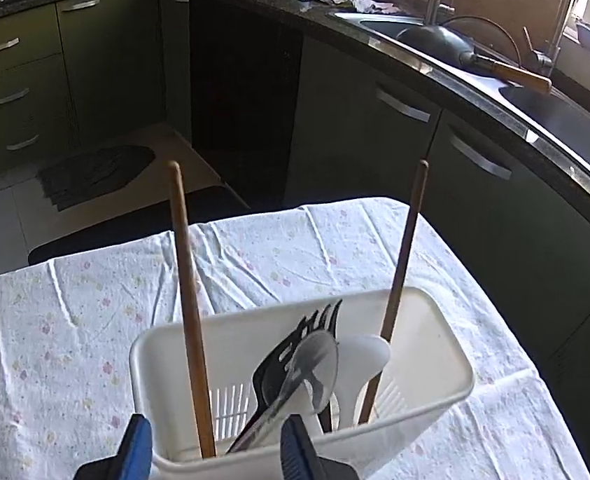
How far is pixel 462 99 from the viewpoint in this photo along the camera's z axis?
66.4 centimetres

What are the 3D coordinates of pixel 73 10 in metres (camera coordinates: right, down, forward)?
(-0.746, -0.894, 1.284)

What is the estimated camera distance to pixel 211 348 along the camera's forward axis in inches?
7.16

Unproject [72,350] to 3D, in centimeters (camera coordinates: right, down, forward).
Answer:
(-18.6, 8.8, 31.8)

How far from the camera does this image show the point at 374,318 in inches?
8.06

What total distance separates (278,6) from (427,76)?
46.4 centimetres

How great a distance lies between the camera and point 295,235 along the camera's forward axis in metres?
0.460

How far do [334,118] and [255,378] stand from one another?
33.74 inches

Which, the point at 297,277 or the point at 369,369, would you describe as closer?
the point at 369,369

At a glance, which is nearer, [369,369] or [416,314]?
[369,369]

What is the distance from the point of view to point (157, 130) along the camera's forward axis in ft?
6.127

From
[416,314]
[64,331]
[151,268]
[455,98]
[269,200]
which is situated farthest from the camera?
[269,200]

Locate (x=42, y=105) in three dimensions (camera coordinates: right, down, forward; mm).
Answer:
(-953, -581, 1442)

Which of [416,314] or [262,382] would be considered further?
[416,314]

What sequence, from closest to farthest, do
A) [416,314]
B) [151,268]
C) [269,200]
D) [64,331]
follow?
1. [416,314]
2. [64,331]
3. [151,268]
4. [269,200]

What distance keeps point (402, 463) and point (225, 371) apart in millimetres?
186

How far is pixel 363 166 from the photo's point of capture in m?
0.943

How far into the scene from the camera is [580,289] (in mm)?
573

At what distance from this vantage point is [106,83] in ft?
5.144

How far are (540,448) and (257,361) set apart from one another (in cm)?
30.7

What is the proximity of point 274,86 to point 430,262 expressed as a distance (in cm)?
80.3

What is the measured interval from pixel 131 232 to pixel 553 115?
1345mm

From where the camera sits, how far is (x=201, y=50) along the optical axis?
1354 mm
